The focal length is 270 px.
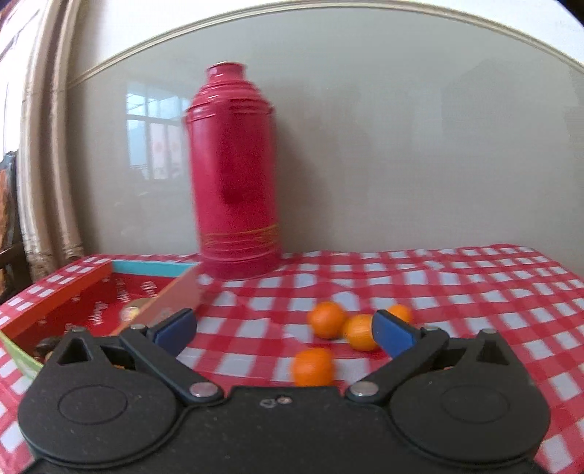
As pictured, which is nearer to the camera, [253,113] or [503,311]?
[503,311]

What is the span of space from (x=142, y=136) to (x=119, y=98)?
150 millimetres

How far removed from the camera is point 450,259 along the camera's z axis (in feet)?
1.424

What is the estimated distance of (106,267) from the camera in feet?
1.181

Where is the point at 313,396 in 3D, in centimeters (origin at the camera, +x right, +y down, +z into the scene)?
(0.6, 3.4, 5.5)

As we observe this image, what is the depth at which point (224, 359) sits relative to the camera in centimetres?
25.0

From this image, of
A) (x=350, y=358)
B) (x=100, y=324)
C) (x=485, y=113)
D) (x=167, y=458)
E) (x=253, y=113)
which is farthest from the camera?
(x=485, y=113)

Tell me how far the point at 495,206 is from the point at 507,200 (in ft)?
0.133

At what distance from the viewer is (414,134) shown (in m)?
0.456

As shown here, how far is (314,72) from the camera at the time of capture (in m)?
0.454

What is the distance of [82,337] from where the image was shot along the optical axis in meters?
0.070

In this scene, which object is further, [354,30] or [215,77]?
[354,30]

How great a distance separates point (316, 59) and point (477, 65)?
0.361 meters

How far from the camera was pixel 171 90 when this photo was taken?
50.7cm

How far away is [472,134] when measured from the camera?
429mm

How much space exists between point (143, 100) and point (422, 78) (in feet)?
2.057

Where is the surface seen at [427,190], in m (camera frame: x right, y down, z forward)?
(0.284, -0.113, 0.482)

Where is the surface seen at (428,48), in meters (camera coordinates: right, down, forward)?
(0.298, -0.413, 0.391)

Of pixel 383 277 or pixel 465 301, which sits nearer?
pixel 465 301

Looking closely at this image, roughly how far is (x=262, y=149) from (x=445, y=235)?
403 millimetres

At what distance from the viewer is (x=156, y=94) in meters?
0.514

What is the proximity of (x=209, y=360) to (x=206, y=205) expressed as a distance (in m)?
0.244

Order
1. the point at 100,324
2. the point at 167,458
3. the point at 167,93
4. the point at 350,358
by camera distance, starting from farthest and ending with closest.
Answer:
the point at 167,93, the point at 100,324, the point at 350,358, the point at 167,458
